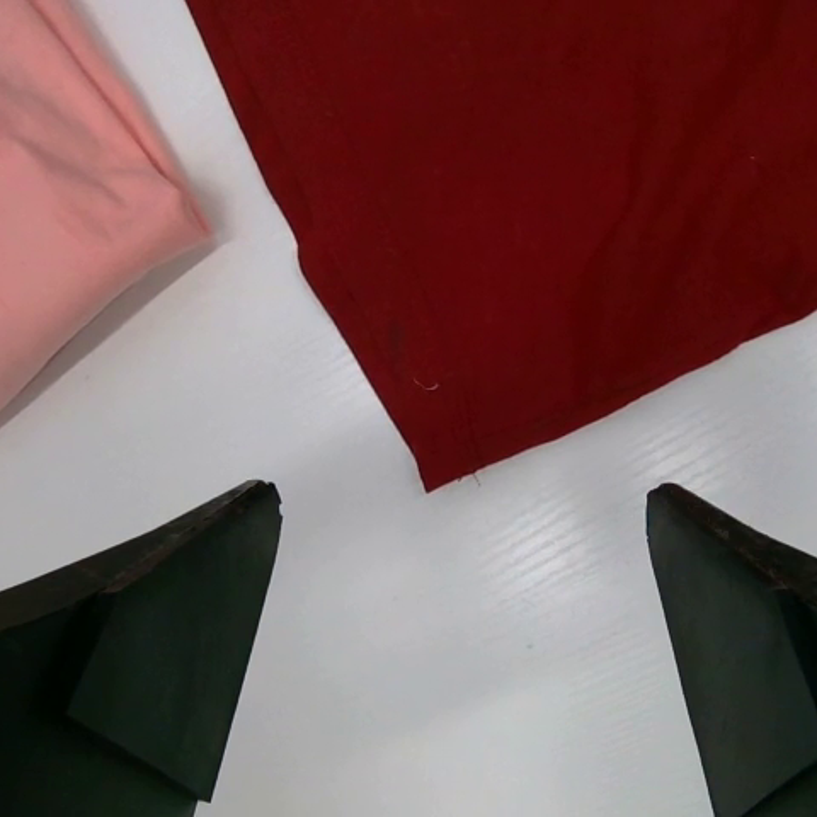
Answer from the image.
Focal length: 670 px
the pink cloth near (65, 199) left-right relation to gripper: Left
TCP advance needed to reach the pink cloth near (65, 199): 13 cm
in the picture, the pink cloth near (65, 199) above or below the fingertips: Above
